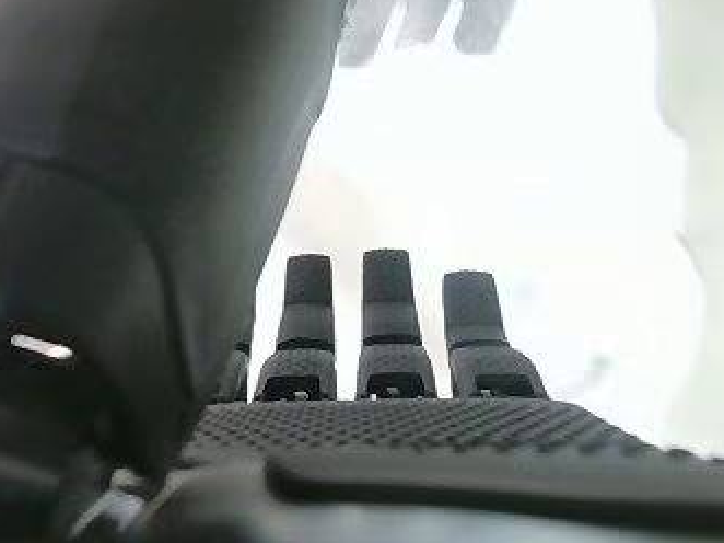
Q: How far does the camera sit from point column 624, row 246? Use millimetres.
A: 375mm.
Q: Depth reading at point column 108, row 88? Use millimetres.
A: 52mm.
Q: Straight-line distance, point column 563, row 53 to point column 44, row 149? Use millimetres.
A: 321mm.
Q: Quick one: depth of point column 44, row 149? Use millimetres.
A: 49mm.
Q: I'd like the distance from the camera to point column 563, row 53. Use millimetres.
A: 330mm.
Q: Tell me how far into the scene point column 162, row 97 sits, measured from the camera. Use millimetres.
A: 54mm.
